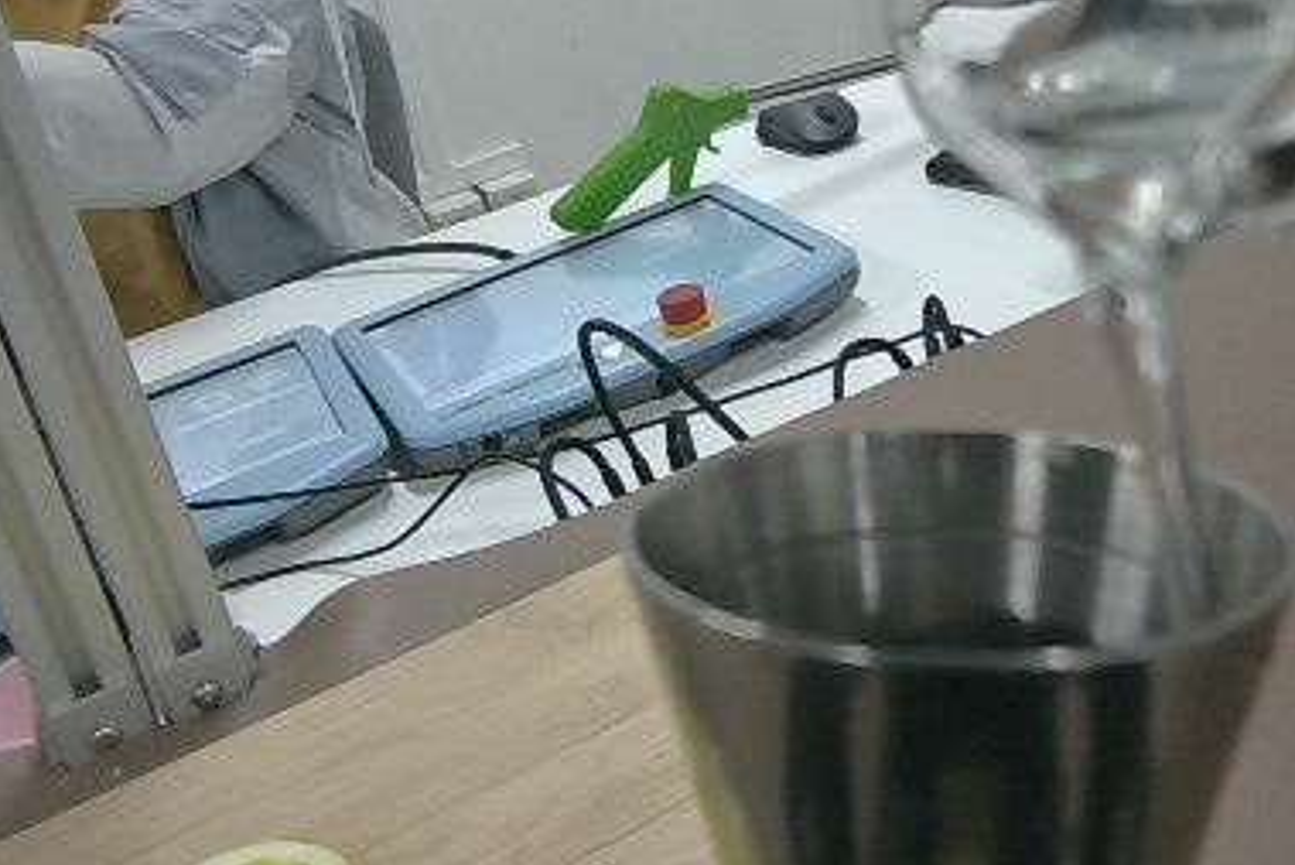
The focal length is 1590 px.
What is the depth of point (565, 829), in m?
0.432
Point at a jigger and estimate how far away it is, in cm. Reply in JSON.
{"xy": [948, 709], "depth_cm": 9.4}
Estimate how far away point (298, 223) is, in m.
1.273
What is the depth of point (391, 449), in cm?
89.1
